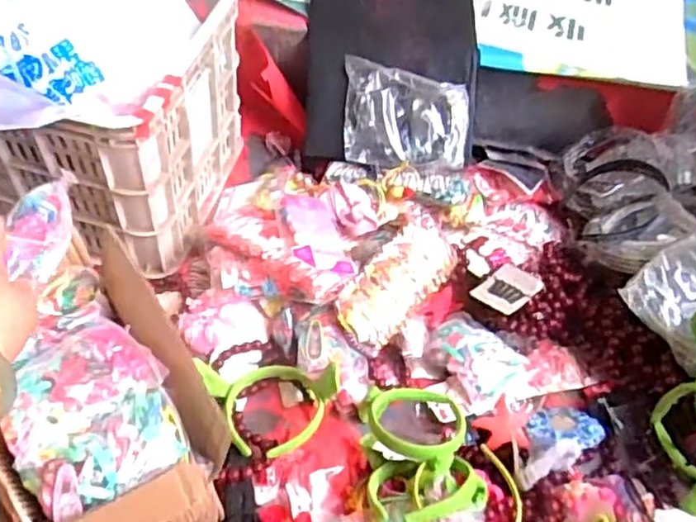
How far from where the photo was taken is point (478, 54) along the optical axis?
1057 millimetres

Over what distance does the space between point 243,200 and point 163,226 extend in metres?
0.18

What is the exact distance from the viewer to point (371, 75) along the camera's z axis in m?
1.03

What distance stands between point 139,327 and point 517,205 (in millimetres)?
679

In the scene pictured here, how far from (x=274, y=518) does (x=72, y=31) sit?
0.60 meters

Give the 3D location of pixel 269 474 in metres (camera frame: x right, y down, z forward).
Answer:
(-0.093, 0.254, 0.750)

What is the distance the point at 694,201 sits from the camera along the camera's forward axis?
96.8 centimetres

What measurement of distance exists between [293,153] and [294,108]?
3.15 inches

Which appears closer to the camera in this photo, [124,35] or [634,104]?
[124,35]

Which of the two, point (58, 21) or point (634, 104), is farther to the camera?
point (634, 104)

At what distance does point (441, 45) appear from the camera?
3.530 feet

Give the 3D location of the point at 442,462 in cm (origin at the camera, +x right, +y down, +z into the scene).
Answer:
(10.7, 23.0, 73.3)

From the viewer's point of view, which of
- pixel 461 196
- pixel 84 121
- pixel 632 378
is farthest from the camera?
pixel 461 196

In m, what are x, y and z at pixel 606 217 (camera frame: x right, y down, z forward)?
(0.393, -0.066, 0.993)

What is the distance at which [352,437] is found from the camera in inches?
32.05

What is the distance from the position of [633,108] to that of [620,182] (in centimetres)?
17.1

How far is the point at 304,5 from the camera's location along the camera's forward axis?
3.548ft

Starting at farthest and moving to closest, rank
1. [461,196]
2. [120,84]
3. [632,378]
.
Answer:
[461,196] → [632,378] → [120,84]

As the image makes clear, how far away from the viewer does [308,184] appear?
3.405 feet

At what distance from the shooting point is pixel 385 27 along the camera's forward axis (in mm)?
1092

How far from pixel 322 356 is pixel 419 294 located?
17.7 cm

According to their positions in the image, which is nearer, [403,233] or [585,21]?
[403,233]

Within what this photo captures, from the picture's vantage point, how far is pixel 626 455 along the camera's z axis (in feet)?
2.82
